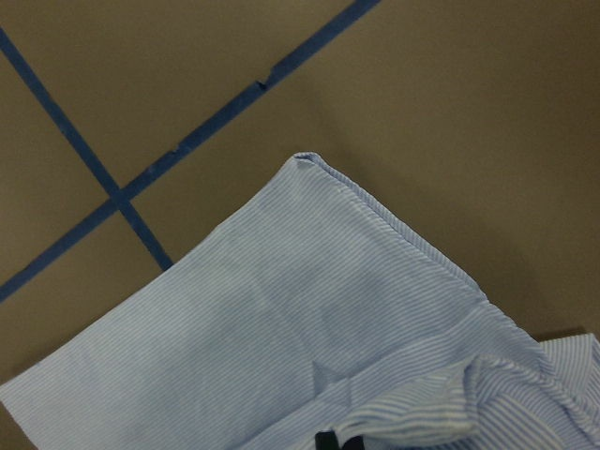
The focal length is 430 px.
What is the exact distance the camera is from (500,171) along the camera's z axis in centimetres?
26.5

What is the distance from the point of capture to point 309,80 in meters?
0.272

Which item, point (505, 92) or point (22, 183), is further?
point (22, 183)

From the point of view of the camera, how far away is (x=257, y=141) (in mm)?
281

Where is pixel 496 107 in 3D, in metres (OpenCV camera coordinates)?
(0.117, -0.070, 0.261)

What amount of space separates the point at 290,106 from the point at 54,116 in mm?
165

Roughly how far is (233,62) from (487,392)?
0.238 m

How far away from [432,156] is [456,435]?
157 mm

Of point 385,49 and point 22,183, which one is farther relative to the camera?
point 22,183

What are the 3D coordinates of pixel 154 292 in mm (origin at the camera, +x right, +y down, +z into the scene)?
(-102, 48, 301)

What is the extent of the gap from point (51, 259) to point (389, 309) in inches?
9.44

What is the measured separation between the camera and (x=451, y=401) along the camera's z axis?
0.616 ft

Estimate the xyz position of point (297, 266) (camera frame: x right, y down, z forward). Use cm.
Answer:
(-0.2, 2.8, 28.3)

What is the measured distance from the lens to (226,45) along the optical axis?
0.904 ft

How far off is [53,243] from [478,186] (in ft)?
0.956

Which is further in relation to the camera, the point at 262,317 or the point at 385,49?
the point at 262,317

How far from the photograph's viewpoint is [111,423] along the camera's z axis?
0.319m

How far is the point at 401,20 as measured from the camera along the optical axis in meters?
0.261

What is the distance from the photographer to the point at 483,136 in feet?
0.865

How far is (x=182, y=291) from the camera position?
29.7cm

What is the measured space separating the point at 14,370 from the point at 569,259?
399 mm
